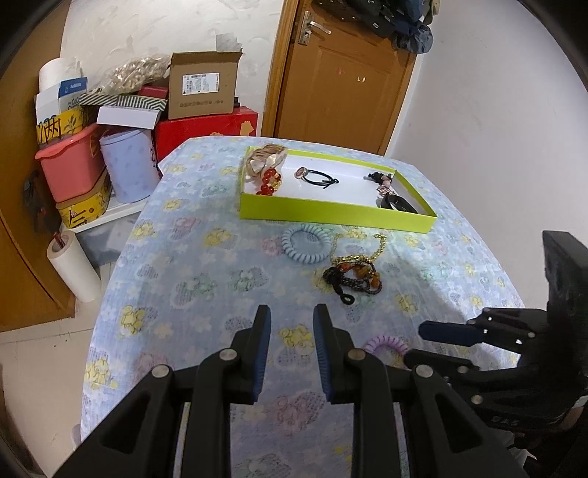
Q: depth check: the black clip located at (399, 204) vs the blue flowered cloth located at (206, 279), which is farther
Answer in a sentence.
A: The more distant is the black clip.
Q: How far does the wooden door located at (342, 85) lie from the point of view of this shot, in centimetres? A rough figure will do. Answer in a sentence.
A: It's about 91 cm away.
Q: What depth does the camera see the surface at (483, 229) at, in centimetres? A rough figure will do. Tell me briefly.
A: About 94 cm from the camera.
Q: Depth comparison between the surface at (384, 417) and the lime-green tray located at (331, 212): which is farther? Answer in a sentence.
A: It's the lime-green tray located at (331, 212).
Q: how much further is the surface at (150, 140) than the surface at (161, 355) from the cam
Use centimetres. A rough figure will do. Tell me briefly.
A: Around 45 cm deeper.
Q: Please compare the surface at (174, 146) and the surface at (289, 313) and say which is nearer to the camera. Answer in a sentence.
A: The closer one is the surface at (289, 313).
Q: Quick one: depth of the surface at (216, 298), in centimetres? A rough figure will do. Tell me briefly.
A: 18 cm from the camera.
